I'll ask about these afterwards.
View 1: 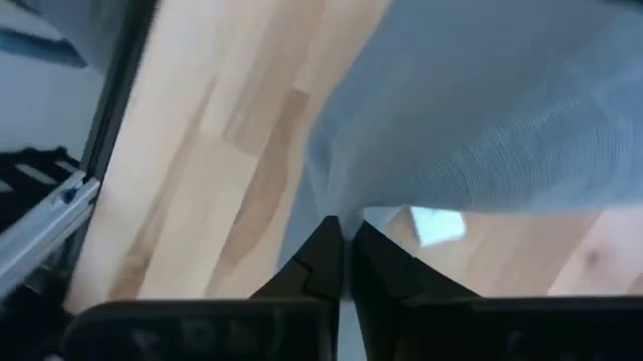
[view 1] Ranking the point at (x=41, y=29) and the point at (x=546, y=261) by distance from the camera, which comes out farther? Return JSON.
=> {"result": "point at (x=41, y=29)"}
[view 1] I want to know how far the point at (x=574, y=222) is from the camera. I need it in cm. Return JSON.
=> {"result_cm": 18.8}
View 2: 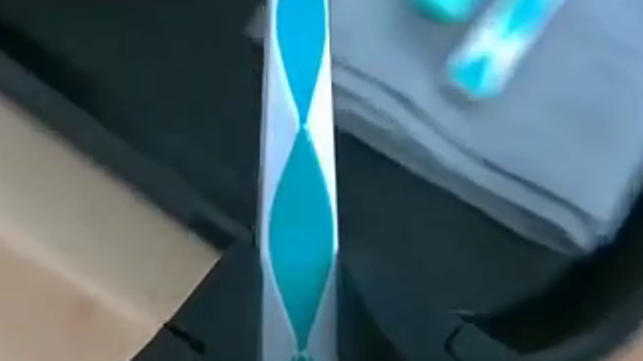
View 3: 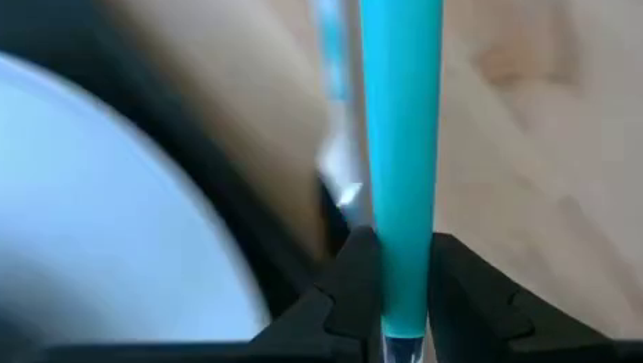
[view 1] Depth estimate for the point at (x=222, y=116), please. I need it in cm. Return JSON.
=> {"result_cm": 22.5}
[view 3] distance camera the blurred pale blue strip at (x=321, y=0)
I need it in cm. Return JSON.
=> {"result_cm": 16.9}
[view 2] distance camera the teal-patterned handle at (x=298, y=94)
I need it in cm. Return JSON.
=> {"result_cm": 11.1}
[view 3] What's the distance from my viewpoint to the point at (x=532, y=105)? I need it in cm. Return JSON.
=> {"result_cm": 16.8}
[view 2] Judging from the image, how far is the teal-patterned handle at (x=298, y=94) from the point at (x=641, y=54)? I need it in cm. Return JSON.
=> {"result_cm": 15.5}
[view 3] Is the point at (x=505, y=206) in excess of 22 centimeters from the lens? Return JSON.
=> {"result": false}
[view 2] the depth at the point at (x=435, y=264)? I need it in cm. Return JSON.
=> {"result_cm": 22.5}
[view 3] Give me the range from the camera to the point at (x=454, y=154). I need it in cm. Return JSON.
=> {"result_cm": 17.5}
